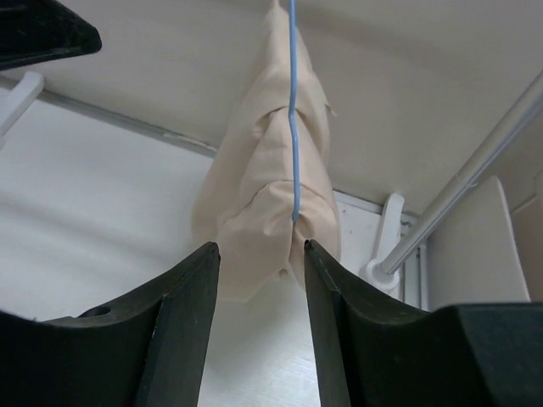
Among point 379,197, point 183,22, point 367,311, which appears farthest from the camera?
point 379,197

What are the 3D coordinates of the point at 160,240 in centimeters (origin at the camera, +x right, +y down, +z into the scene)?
(-17.6, 5.4, 52.3)

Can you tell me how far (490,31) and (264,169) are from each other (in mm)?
376

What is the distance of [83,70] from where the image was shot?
62.1 cm

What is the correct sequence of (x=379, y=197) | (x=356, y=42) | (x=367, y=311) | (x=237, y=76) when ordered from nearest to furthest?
(x=367, y=311)
(x=356, y=42)
(x=237, y=76)
(x=379, y=197)

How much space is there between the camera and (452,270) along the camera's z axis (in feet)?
1.85

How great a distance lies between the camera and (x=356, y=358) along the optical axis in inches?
2.43

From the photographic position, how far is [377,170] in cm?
62.5

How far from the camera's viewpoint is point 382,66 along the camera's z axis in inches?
19.05

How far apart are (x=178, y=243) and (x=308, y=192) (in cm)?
33.8

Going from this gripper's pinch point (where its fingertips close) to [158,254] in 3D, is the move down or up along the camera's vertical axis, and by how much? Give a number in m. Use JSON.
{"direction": "down", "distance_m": 0.055}

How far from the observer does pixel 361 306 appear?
76mm

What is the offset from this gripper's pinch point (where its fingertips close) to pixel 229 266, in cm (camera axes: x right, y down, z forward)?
(-3.2, 3.3, 13.7)

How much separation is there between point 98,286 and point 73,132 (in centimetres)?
31.8

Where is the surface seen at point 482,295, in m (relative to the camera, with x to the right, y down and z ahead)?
(0.303, 0.130, 0.482)

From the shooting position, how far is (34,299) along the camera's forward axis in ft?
1.43

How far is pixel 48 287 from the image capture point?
1.472 feet

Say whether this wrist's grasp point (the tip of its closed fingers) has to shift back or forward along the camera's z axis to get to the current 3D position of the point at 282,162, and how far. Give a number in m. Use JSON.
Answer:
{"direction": "forward", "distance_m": 0.104}

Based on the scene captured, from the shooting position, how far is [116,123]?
65.2cm

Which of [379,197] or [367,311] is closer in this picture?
[367,311]

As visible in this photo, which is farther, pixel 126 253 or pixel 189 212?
pixel 189 212

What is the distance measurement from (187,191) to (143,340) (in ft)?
1.77

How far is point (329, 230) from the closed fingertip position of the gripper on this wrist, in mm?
109

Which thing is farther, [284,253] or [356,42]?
[356,42]

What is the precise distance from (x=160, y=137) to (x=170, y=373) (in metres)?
0.63

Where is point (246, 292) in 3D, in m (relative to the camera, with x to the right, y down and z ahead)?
(-0.024, 0.077, 0.301)

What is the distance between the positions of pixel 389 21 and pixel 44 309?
59.0cm
